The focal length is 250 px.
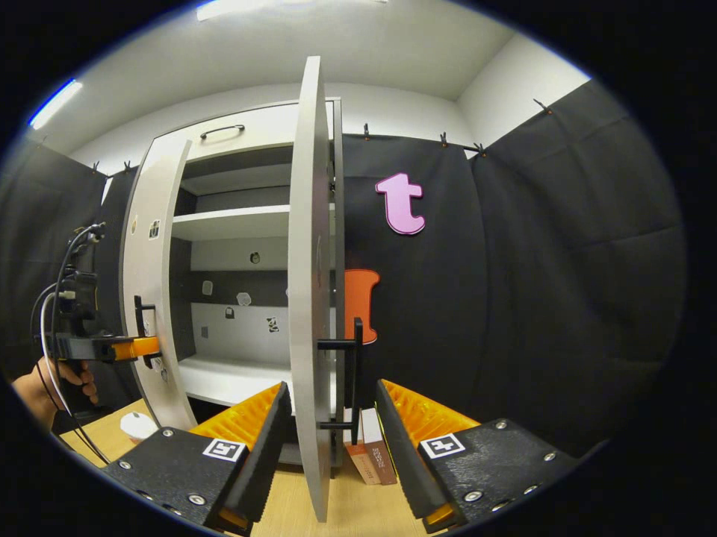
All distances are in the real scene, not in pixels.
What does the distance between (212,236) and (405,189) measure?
735 mm

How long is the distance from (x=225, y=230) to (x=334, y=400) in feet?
1.620

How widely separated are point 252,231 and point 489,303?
37.01 inches

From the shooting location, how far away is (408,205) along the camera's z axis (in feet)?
2.958

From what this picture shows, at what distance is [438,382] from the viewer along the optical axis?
837 mm

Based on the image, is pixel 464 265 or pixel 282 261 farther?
pixel 464 265

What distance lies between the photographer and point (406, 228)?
88.9 cm

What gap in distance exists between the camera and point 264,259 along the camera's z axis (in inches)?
25.50

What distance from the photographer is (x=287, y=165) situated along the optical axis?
50.3 cm

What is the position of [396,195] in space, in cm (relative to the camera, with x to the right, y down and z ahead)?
(15.5, -32.6, 90.1)

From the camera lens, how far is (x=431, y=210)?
0.917 m

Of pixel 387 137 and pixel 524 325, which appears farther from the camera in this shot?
pixel 387 137

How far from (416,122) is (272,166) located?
148.4cm

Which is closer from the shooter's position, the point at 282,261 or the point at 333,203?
the point at 333,203

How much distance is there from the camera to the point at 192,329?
1.990 feet

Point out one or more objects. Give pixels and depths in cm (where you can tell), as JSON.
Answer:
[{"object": "shoe cabinet", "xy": [238, 246], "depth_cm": 63.9}, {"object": "wooden floor", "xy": [365, 507]}]

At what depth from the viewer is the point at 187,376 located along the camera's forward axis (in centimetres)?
45.2

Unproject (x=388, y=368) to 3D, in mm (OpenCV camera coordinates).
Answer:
(120, 423, 825)
